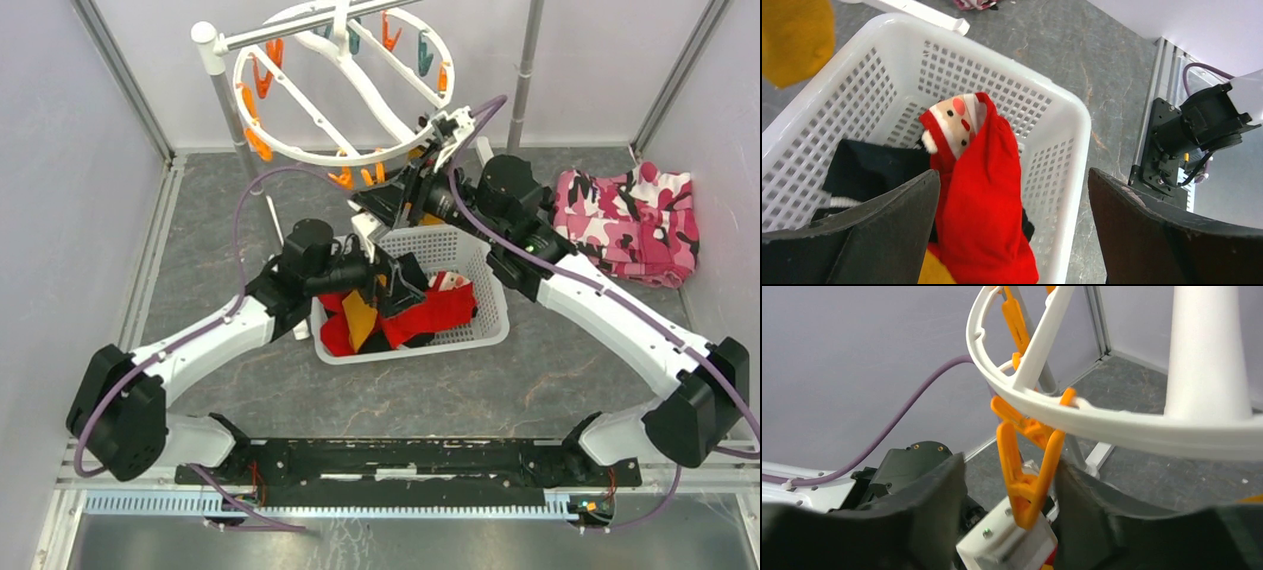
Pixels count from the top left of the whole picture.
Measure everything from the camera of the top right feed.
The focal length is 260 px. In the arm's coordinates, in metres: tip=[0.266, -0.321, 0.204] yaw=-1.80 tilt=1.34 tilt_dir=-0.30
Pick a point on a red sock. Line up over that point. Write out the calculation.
Red sock: pixel (984, 207)
Spot straight below the gripper: (984, 207)
Error right in the picture ≈ 0.000 m
Error up in the picture ≈ 0.000 m
Picture right, in the arm's axes = (cos(yaw), sin(yaw)) = (cos(-1.80), sin(-1.80)) = (-0.227, -0.974)
Picture up, in the arm's axes = (-sin(yaw), cos(yaw)) = (0.974, -0.227)
Move = error right * picture right + error up * picture up = 0.000 * (-0.227, -0.974) + 0.000 * (0.974, -0.227) = (0.000, 0.000) m
Goal = tip + move = (0.266, -0.321) + (0.000, 0.000) = (0.266, -0.321) m
Length of the move = sqrt(0.000^2 + 0.000^2) = 0.000 m
Lined up before the move (within 0.02 m)? 0.000 < 0.02, so yes
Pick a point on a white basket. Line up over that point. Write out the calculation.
White basket: pixel (957, 50)
Spot straight below the gripper: (984, 207)
Error right in the picture ≈ -0.040 m
Error up in the picture ≈ 0.171 m
Picture right, in the arm's axes = (cos(yaw), sin(yaw)) = (cos(-1.80), sin(-1.80)) = (-0.227, -0.974)
Picture up, in the arm's axes = (-sin(yaw), cos(yaw)) = (0.974, -0.227)
Move = error right * picture right + error up * picture up = -0.040 * (-0.227, -0.974) + 0.171 * (0.974, -0.227) = (0.176, 0.000) m
Goal = tip + move = (0.266, -0.321) + (0.176, 0.000) = (0.442, -0.321) m
Length of the move = sqrt(0.176^2 + 0.000^2) = 0.176 m
Lined up before the move (within 0.02 m)? 0.176 >= 0.02, so no
